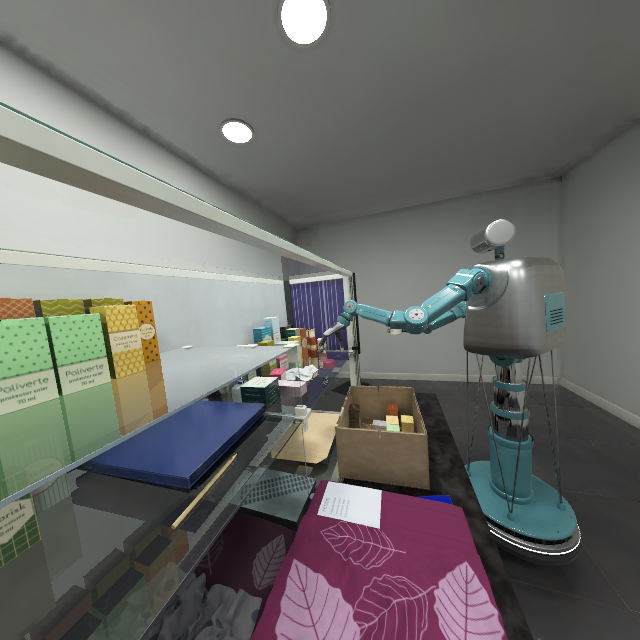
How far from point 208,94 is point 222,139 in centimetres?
35.1

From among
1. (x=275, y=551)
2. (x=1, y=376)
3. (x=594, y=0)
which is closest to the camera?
(x=1, y=376)

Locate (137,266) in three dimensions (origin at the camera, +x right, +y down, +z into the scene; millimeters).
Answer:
(-499, -146, 615)

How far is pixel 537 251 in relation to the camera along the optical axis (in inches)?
108.67

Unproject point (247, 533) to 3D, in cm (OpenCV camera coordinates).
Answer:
(-17.9, 52.7, 55.5)

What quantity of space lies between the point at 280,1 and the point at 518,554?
2.462m

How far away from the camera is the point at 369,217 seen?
3.332 metres

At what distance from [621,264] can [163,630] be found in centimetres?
349.1

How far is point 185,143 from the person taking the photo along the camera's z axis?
1604 millimetres

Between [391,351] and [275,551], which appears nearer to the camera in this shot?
[275,551]

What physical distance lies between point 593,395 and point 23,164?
385.6cm

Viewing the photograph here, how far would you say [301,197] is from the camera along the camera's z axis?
2.590 m

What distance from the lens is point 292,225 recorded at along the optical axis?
11.510ft

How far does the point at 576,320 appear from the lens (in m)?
2.522

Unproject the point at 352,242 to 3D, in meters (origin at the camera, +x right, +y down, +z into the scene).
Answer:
(0.498, -1.188, 3.449)

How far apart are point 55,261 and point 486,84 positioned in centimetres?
218.4

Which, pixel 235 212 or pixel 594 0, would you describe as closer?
pixel 594 0

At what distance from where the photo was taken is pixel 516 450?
3.438 ft

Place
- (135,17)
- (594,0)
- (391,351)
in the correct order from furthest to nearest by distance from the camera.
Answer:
(391,351) → (594,0) → (135,17)

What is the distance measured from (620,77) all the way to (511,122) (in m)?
0.506

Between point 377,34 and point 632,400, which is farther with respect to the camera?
point 632,400

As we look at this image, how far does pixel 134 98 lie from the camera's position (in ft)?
4.066

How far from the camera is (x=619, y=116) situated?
1708 mm
